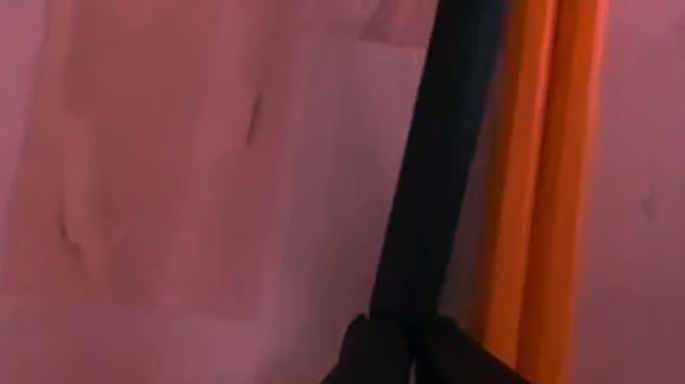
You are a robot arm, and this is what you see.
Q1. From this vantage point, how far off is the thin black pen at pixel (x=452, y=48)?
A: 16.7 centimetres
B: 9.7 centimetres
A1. B

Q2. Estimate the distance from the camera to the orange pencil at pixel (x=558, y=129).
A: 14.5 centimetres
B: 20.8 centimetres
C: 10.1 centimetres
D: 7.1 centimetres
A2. C

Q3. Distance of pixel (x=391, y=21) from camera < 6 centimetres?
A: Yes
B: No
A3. B

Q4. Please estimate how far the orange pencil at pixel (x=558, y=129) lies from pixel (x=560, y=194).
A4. 0.9 centimetres

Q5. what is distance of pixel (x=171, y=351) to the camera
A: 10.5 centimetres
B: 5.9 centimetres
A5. A

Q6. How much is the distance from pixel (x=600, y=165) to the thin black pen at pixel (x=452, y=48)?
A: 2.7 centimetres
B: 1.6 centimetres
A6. A

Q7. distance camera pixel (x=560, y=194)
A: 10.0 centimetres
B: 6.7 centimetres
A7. A

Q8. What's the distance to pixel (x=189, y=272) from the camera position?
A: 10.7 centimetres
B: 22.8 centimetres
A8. A

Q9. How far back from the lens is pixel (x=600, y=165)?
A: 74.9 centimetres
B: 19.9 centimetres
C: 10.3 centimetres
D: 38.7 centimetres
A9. C

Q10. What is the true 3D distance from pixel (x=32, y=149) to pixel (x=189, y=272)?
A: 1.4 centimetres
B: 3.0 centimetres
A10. B

